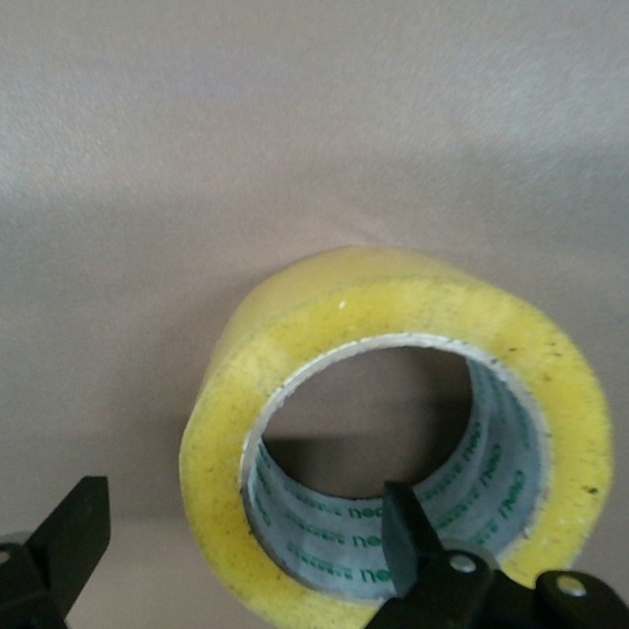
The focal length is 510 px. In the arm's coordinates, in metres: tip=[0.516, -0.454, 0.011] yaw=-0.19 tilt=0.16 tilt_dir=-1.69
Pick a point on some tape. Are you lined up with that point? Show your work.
Tape: at (379, 294)
Spot straight below the gripper: (246, 512)
Offset right in the image: about 0.034 m
Offset up in the image: about 0.078 m
Image right, in the arm's axes = (cos(yaw), sin(yaw)) = (cos(-0.19), sin(-0.19)) = (0.982, -0.189)
Image up, in the arm's axes = (-sin(yaw), cos(yaw)) = (0.189, 0.982)
Move = offset right * image right + offset up * image up = 0.034 * (0.982, -0.189) + 0.078 * (0.189, 0.982) = (0.048, 0.070) m
New position = tip + move = (0.516, -0.454) + (0.048, 0.070) = (0.564, -0.384) m
Length of the move = sqrt(0.048^2 + 0.070^2) = 0.085 m
Lined up (within 0.02 m)? 0.085 >= 0.02, so no
